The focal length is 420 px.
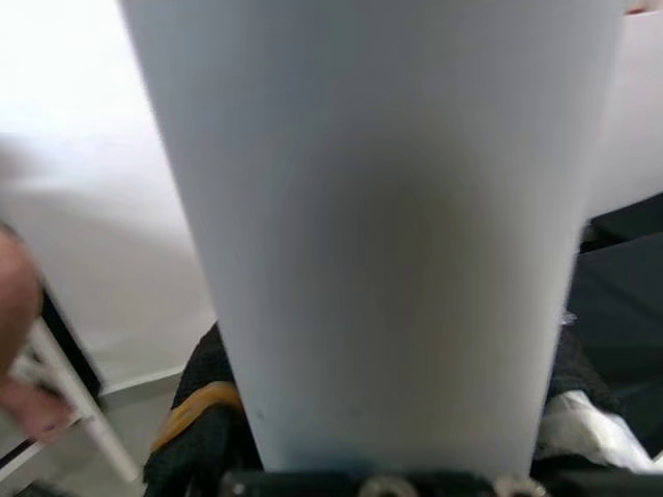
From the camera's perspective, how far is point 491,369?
0.059 metres

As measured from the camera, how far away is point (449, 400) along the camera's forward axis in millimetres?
60

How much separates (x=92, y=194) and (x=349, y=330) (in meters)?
0.897

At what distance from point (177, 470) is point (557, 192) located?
0.067 metres

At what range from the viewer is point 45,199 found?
79.4 cm

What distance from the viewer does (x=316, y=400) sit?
63mm

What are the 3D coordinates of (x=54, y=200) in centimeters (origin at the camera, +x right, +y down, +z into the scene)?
(-53.7, -8.9, 79.8)

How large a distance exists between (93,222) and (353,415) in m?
0.906

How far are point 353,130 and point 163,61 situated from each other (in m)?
0.023

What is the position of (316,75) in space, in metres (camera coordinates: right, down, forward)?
(-0.002, -0.017, 0.042)

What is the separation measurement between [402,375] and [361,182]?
29 mm

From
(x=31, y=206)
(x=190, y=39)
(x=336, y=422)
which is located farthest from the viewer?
(x=31, y=206)

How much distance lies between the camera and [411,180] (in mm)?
45

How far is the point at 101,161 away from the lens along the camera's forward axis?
0.794m

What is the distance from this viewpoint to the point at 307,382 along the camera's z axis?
0.061 m

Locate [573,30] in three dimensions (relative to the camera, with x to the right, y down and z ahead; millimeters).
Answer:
(24, -22, 41)

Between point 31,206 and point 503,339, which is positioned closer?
point 503,339

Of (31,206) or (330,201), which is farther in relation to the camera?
(31,206)

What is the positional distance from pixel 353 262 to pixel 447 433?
3.3cm

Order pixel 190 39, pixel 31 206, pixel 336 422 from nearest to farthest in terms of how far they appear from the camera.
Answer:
pixel 190 39, pixel 336 422, pixel 31 206

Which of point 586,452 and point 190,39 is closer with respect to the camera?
point 190,39

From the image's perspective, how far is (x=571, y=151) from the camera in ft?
0.156

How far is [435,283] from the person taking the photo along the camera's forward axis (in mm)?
51
